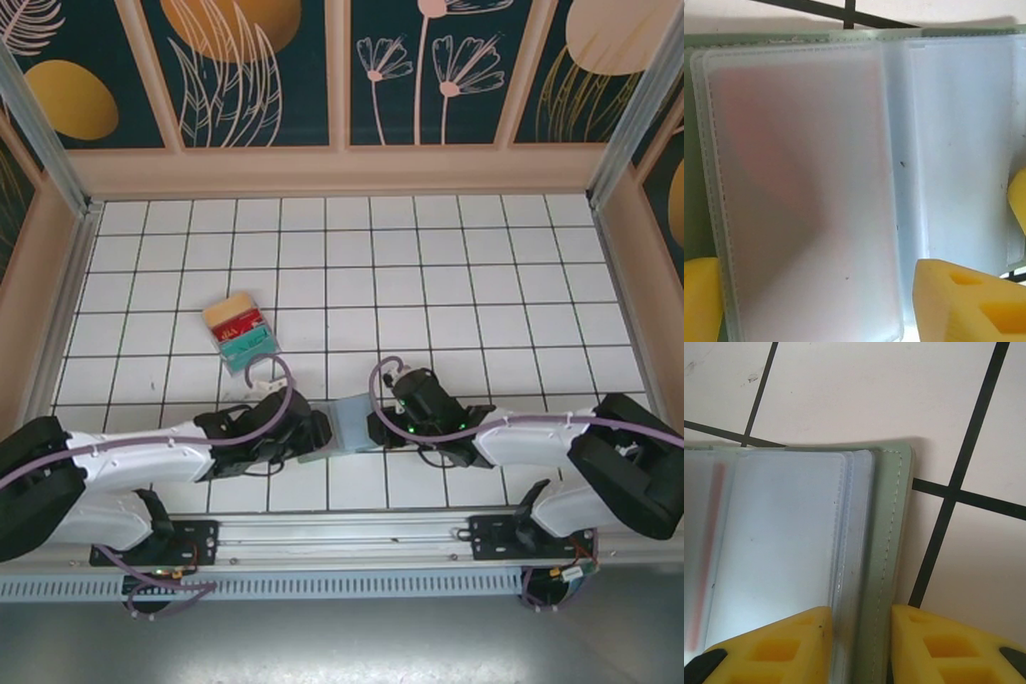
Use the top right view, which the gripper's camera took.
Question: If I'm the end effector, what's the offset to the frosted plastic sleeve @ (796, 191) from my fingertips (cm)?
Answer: left by 0.6 cm / up by 1.1 cm / forward by 1.9 cm

